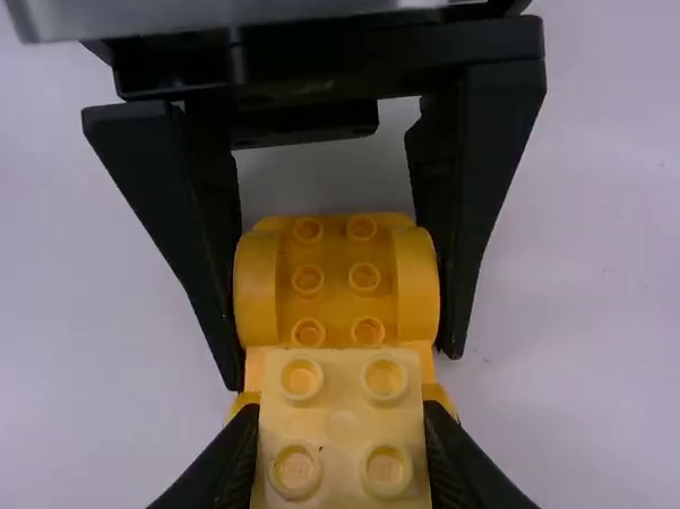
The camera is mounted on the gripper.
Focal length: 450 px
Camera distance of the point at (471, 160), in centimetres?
9.9 cm.
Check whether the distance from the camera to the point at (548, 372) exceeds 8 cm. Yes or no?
Yes.
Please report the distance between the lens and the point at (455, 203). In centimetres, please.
10.6 cm.
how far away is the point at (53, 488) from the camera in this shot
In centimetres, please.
12.3 cm.
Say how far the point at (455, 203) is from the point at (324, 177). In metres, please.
0.076 m.
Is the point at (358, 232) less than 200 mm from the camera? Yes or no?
Yes.
